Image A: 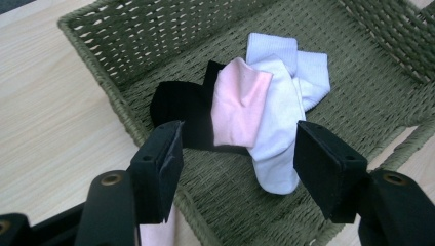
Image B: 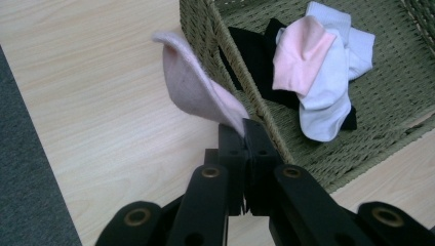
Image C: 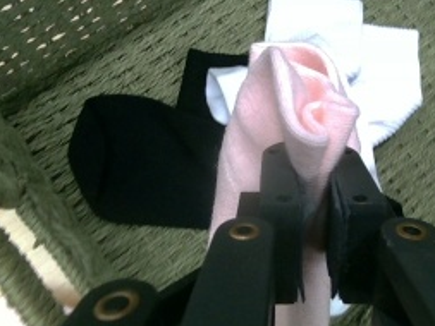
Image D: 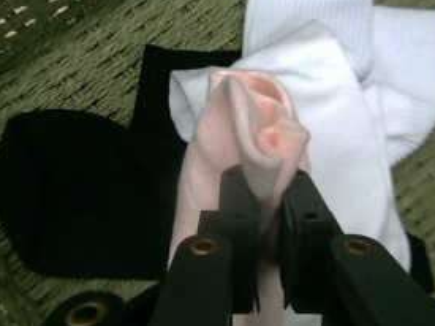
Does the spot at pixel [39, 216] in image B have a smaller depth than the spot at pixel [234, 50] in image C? No.
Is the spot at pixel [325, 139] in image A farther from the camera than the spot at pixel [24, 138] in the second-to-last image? No.
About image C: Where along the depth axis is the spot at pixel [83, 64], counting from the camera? ~261 mm.
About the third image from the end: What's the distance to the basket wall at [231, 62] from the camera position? ~199 mm.
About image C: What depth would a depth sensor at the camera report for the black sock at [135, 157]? ~240 mm.
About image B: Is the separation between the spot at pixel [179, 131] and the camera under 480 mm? Yes.
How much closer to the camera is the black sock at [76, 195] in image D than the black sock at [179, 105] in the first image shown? 109 mm.
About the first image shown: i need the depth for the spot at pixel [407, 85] ~334 mm.
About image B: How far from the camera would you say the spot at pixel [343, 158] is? ~238 mm.
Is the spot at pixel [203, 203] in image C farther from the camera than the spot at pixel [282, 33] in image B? No.
